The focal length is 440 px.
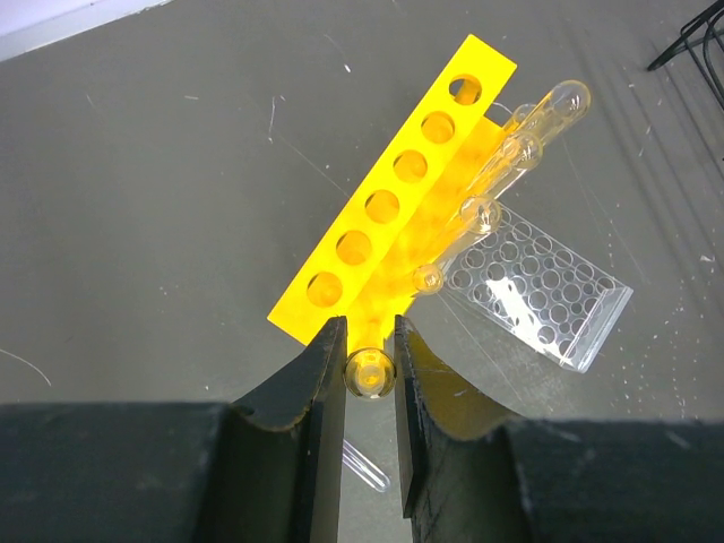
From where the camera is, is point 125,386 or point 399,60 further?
point 399,60

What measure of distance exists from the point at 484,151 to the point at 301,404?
12.90 inches

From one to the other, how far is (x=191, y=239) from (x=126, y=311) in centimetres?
7.9

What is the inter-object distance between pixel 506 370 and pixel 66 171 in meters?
0.403

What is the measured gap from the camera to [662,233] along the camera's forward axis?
374 millimetres

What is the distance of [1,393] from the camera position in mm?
349

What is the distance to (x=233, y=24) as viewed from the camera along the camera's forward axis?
0.386 meters

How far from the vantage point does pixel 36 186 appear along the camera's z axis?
14.47 inches

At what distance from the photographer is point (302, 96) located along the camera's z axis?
38.0 centimetres

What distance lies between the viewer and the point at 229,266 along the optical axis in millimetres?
364

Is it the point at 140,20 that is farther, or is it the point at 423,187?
the point at 140,20

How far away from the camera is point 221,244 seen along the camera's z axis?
1.199ft

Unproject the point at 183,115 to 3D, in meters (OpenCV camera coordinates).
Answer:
(-0.158, -0.134, 0.376)

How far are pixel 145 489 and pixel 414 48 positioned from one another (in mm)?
419

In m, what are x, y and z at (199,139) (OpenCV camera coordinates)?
(-0.143, -0.113, 0.375)

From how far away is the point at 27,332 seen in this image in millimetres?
355

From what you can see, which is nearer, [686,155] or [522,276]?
[522,276]

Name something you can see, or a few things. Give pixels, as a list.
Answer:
- loose clear tube [368, 464]
- small clear gridded rack [537, 296]
